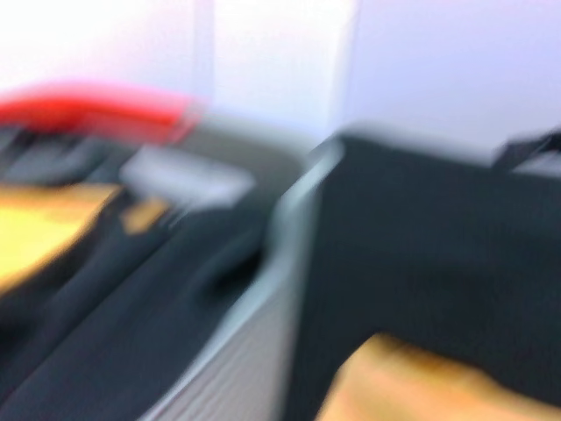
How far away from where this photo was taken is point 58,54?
1.408ft

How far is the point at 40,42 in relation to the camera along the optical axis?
0.415m
